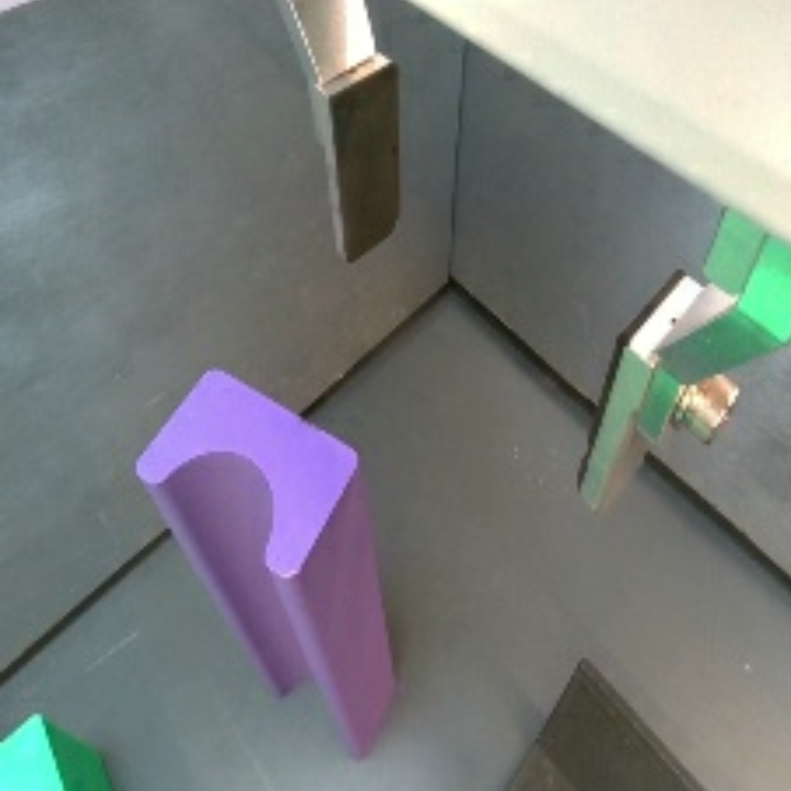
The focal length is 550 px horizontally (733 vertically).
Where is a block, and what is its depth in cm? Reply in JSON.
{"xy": [278, 582], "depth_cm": 15.0}
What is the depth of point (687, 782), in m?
0.225
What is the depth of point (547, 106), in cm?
37.0
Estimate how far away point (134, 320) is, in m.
0.302
